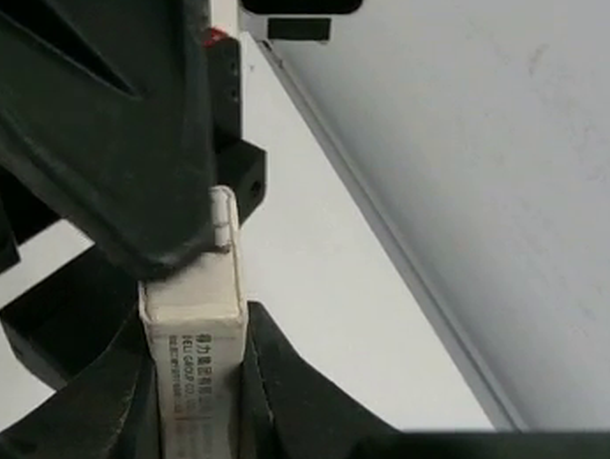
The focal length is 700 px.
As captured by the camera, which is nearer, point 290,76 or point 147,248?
point 147,248

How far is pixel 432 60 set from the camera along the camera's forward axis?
0.706 meters

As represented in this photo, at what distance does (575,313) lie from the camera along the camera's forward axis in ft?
2.039

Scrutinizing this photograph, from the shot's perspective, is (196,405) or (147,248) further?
(196,405)

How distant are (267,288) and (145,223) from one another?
51.6 cm

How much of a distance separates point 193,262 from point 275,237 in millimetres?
544

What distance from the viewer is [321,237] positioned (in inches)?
26.50

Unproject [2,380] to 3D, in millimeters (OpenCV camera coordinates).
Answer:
(-209, 105, 459)

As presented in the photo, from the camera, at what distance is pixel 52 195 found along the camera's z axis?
0.100 m

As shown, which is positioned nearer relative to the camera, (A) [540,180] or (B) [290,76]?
(A) [540,180]

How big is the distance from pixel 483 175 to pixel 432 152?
0.065 metres

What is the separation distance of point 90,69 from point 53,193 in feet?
0.085

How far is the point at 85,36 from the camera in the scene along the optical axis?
0.115 meters

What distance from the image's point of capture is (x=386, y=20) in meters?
0.746

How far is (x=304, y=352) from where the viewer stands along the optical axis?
58.1 centimetres

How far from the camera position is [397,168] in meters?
0.762

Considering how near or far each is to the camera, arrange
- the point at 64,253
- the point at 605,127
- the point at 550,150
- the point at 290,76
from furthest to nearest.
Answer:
1. the point at 290,76
2. the point at 550,150
3. the point at 605,127
4. the point at 64,253

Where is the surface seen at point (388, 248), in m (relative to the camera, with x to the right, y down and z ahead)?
(0.082, 0.018, 0.716)

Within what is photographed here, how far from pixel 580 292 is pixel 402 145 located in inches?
9.27

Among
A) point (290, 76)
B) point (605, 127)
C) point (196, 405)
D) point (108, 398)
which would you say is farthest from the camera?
point (290, 76)

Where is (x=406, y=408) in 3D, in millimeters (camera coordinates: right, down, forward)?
(82, 148, 589)

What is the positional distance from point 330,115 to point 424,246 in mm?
200

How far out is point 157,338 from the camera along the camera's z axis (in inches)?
4.06
